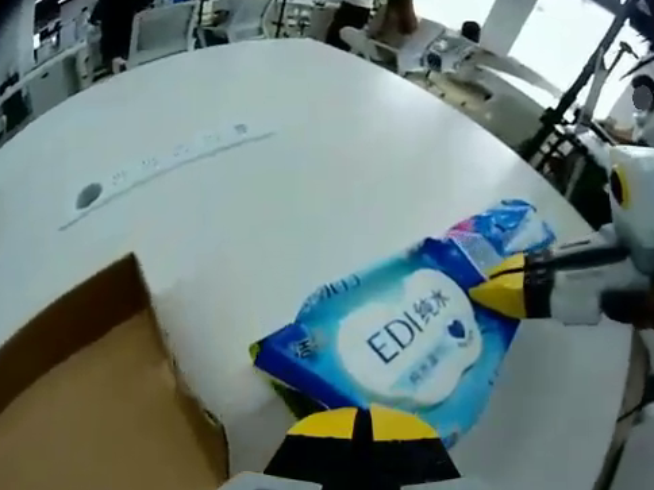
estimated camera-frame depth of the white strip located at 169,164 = 29.3 cm
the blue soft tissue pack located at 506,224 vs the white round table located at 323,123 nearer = The blue soft tissue pack
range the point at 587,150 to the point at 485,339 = 63.4 cm
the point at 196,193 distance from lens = 26.8 cm
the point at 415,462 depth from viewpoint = 6.2 cm
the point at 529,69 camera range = 257.5 cm
